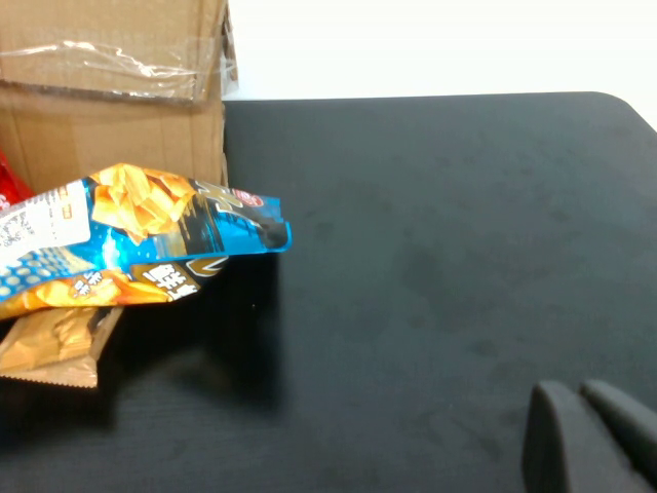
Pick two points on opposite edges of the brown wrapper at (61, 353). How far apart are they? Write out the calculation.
Real size ≈ 4.6 cm
Edges: (61, 308), (61, 384)
Size in the image = 384 - 308 = 76 px
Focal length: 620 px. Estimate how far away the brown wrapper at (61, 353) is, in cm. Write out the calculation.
Depth = focal length × real size / size in the image = 620 × 4.6 / 76 = 37.5 cm
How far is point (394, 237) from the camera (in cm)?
47.7
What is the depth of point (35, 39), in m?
0.367
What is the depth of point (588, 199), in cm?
53.2
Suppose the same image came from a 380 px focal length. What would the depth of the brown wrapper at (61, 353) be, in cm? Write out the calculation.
Depth = focal length × real size / size in the image = 380 × 4.6 / 76 = 23.0 cm
